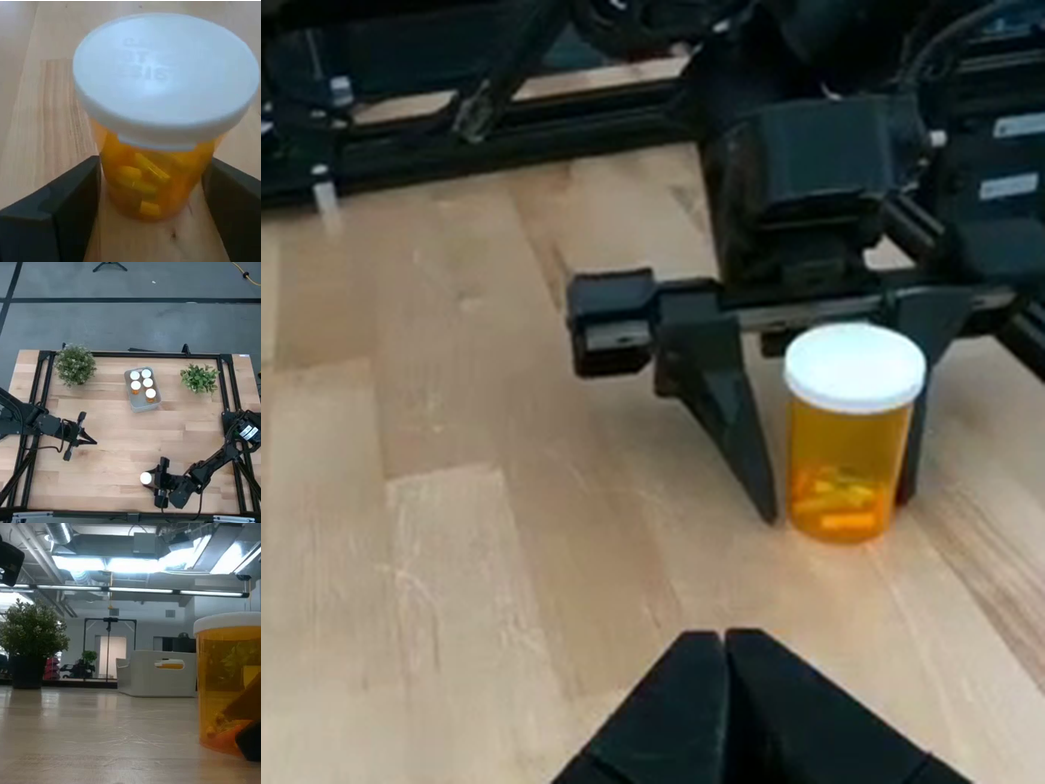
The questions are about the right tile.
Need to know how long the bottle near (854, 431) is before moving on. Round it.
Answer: It measures roughly 8 cm.
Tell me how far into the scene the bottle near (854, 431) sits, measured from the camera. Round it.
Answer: Close to 32 cm.
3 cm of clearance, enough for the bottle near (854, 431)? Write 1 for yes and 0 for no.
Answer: 0
